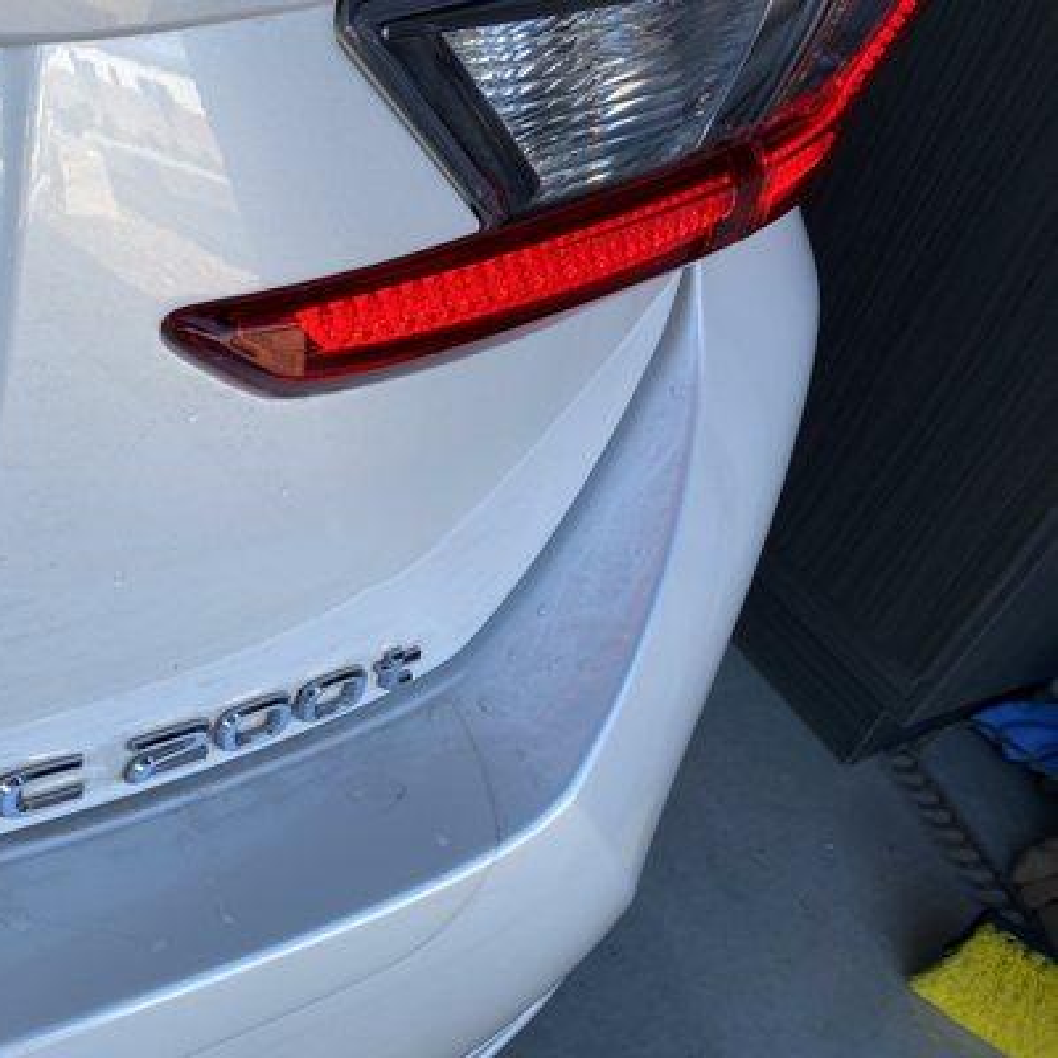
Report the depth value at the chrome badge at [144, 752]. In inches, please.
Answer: 38.7 inches
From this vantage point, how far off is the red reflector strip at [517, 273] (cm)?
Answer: 93.2 centimetres
